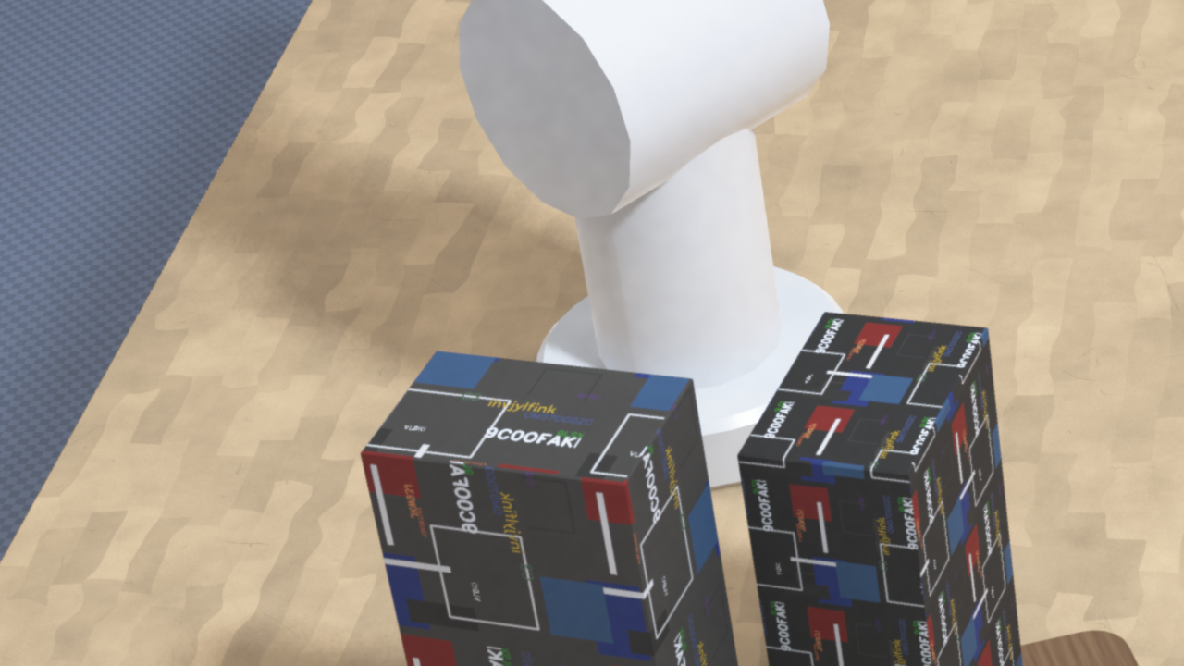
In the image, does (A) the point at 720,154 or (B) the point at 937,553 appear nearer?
(B) the point at 937,553

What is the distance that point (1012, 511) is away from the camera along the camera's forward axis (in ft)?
4.84

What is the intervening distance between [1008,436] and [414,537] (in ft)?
1.19

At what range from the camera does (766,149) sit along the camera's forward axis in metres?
1.75

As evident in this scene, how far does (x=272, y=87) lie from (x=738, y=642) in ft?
1.88

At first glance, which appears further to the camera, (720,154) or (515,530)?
(720,154)

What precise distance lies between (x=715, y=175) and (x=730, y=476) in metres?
0.13

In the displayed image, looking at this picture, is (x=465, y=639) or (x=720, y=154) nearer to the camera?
(x=465, y=639)

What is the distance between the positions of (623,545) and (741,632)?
232 millimetres

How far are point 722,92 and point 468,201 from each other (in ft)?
1.10

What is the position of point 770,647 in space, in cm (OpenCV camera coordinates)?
(6.6, 11.5, 130.0)

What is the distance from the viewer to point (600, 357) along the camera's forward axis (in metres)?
1.55

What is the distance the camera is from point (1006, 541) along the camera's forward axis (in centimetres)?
134.7

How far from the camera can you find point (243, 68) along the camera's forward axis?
3396 millimetres

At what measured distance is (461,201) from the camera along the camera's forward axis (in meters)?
1.75

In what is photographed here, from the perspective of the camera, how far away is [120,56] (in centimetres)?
345.5

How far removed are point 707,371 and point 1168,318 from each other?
0.712 feet

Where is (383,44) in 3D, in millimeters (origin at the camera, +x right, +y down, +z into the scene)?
(-112, -155, 1907)

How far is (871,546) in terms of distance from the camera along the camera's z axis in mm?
1254

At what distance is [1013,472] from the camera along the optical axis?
1.50 m

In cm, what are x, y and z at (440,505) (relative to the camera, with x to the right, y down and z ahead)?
(-5.3, 6.0, 123.5)
